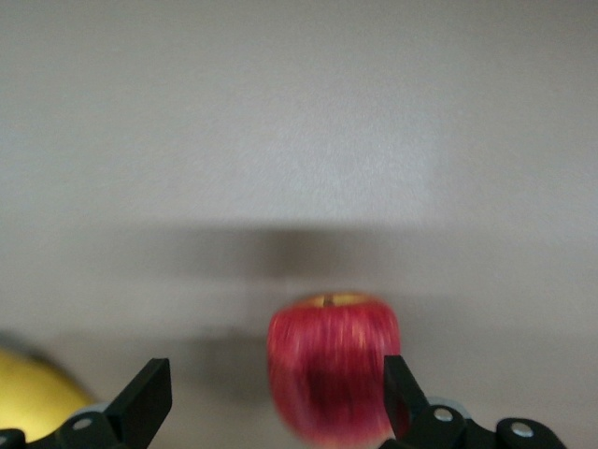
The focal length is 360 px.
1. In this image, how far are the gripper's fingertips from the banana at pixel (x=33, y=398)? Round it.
14 centimeters
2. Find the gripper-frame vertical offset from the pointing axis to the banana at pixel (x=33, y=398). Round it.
3 centimeters down
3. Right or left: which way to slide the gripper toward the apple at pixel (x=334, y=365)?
Right
